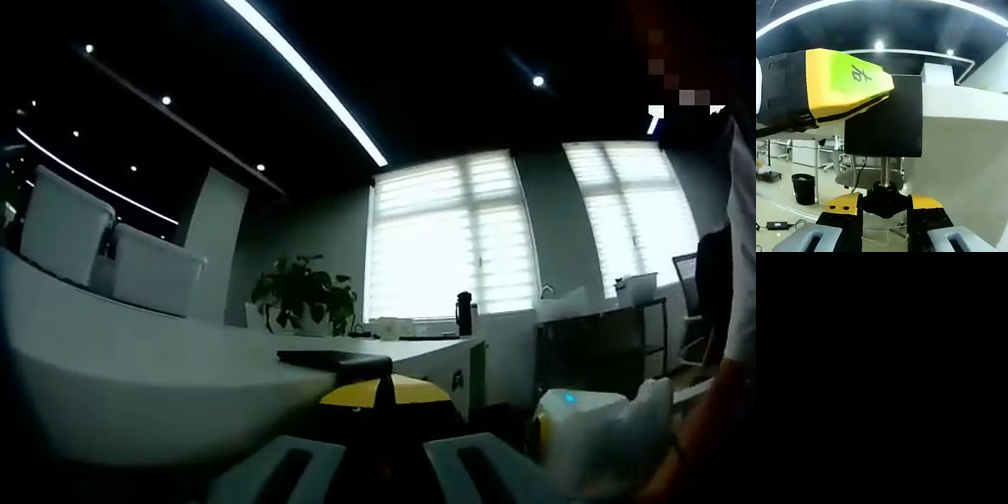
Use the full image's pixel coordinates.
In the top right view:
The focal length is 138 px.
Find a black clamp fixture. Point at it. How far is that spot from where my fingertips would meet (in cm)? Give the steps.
Where the fingertips would meet: pixel (898, 184), depth ≈ 12.8 cm
Black clamp fixture: pixel (884, 123), depth ≈ 8.2 cm
Ahead = object depth - fingertip depth = 8.2 - 12.8 = -4.6 cm
Right of the fingertips ≈ -1.3 cm
Down from the fingertips ≈ -5.8 cm
Total distance = √(ahead² + right² + down²) = √((-4.6)² + (-1.3)² + (-5.8)²) = 7.5 cm
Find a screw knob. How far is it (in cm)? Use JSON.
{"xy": [884, 200], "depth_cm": 9.4}
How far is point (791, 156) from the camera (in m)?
2.760
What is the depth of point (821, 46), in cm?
275.5
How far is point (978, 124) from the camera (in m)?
0.107
